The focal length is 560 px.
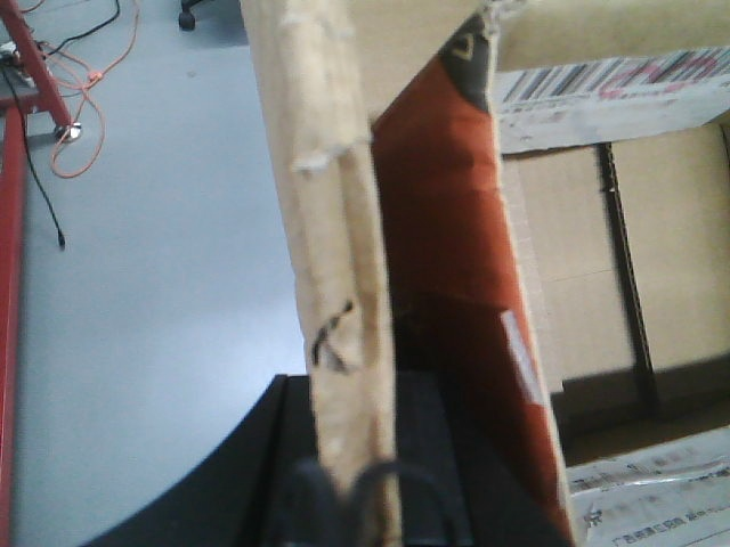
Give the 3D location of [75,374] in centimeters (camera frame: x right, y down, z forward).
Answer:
(-58.7, 26.7, 120.1)

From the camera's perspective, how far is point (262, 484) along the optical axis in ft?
0.263

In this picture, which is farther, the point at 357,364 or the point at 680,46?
the point at 680,46

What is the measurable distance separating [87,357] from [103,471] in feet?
0.830

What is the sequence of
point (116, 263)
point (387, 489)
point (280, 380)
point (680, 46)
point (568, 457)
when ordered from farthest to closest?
point (116, 263), point (568, 457), point (680, 46), point (280, 380), point (387, 489)

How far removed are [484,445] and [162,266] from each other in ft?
4.301

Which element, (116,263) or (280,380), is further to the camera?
(116,263)

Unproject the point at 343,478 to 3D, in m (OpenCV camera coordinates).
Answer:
(-0.001, 0.031, 0.077)

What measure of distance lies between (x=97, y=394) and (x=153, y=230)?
390 millimetres

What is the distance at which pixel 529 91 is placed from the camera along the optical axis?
18.3 centimetres

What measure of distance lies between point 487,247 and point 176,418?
123.0 cm

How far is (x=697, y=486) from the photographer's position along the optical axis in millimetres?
221

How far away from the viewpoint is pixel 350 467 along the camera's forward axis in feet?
0.254

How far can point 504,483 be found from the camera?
8.3 centimetres

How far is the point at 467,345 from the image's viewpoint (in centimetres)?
12.1

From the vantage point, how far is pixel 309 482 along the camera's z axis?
80 millimetres

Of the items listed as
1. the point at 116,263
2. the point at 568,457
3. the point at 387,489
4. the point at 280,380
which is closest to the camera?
the point at 387,489

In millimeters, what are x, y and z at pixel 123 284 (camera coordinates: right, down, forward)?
(-524, 81, 1294)

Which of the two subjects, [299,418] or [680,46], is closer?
[299,418]

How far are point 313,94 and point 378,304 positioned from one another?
32 millimetres

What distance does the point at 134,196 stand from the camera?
137.7 cm

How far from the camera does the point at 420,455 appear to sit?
8.8cm
